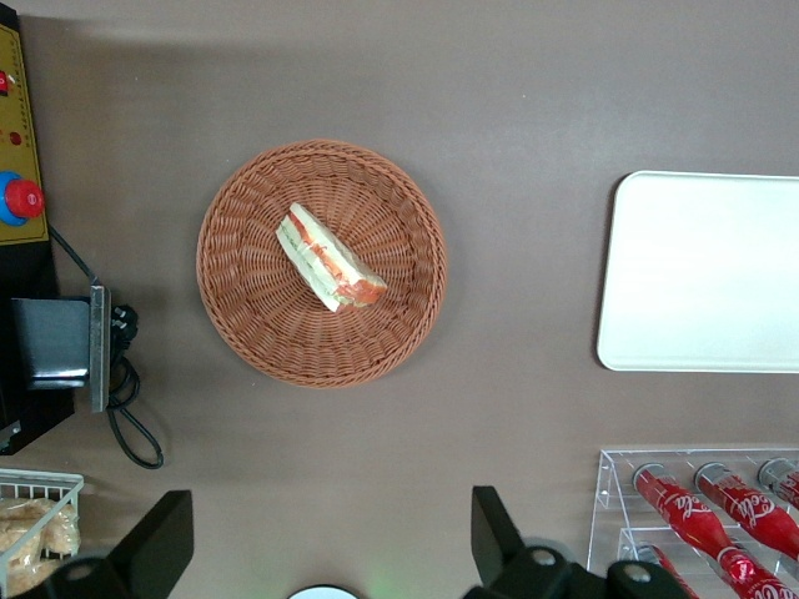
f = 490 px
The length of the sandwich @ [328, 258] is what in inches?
roughly 5.8 in
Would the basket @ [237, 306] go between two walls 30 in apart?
yes
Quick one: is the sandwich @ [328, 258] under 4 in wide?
yes
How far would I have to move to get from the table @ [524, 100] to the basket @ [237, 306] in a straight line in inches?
roughly 17.3 in
